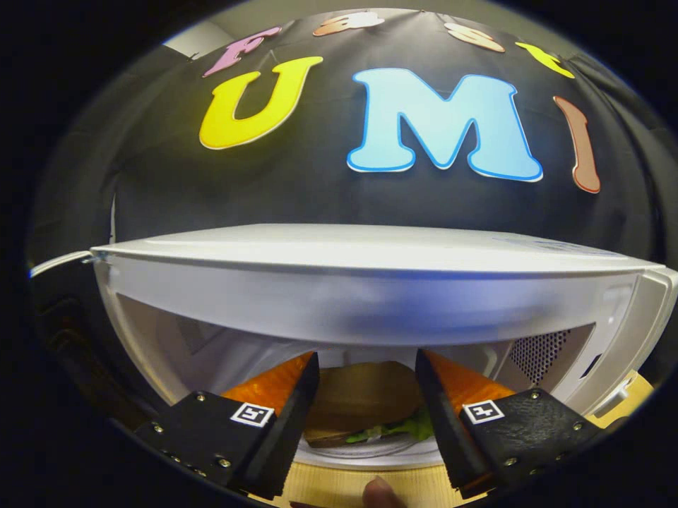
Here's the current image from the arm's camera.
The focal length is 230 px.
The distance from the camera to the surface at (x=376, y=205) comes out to 35.5cm.
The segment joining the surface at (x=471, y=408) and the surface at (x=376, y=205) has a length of 33.6cm.
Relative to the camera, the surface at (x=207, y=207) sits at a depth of 42.8cm.
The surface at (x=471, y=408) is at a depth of 5.8cm.
